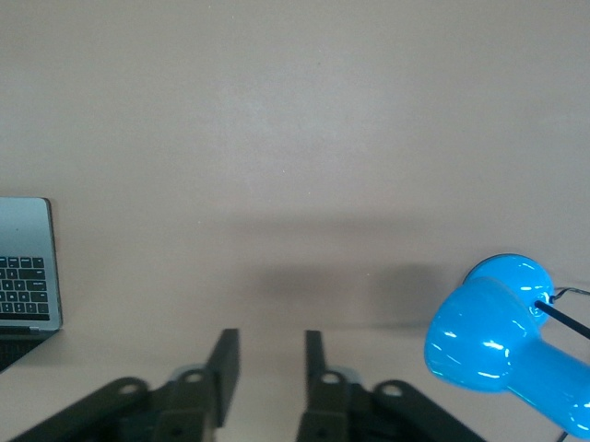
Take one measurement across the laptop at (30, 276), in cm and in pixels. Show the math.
Real span: about 22.7 cm
Edge pixels: (30, 197), (30, 350)
Apparent span = 350 - 197 = 153 px
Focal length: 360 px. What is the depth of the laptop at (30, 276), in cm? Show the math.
Distance from the camera = focal length * real span / apparent span = 360 * 22.7 / 153 = 53.4 cm
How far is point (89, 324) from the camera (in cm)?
56.6
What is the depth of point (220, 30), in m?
0.492
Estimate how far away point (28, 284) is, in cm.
55.0
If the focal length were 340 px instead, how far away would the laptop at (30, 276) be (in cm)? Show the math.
Distance from the camera = focal length * real span / apparent span = 340 * 22.7 / 153 = 50.4 cm
